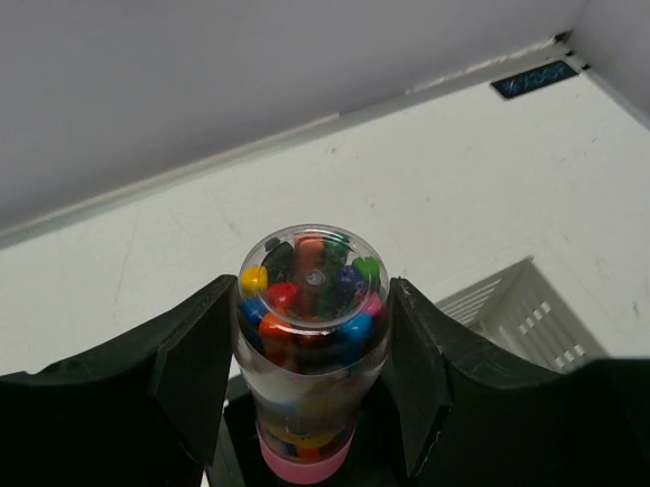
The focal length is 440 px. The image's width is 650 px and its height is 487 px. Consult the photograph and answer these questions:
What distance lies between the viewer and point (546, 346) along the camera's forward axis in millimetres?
268

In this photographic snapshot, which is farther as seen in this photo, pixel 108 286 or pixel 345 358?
pixel 108 286

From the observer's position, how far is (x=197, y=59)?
14.65 inches

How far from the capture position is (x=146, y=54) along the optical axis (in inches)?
13.71

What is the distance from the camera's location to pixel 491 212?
417 millimetres

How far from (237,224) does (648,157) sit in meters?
0.424

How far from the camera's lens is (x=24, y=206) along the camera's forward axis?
16.34 inches

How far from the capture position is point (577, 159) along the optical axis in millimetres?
446

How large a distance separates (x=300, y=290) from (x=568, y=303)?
0.569 ft

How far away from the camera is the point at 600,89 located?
50.0 cm

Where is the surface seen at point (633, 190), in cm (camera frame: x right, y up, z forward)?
(30.4, 5.2, 42.5)

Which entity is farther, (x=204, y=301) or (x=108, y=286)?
(x=108, y=286)

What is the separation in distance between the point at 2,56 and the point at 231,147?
0.208 metres

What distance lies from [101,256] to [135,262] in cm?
3.3

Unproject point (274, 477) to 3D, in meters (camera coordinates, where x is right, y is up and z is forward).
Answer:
(-0.022, -0.102, 0.192)

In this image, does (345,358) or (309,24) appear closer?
(345,358)

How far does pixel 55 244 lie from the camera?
0.411 meters

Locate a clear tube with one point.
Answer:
(312, 336)
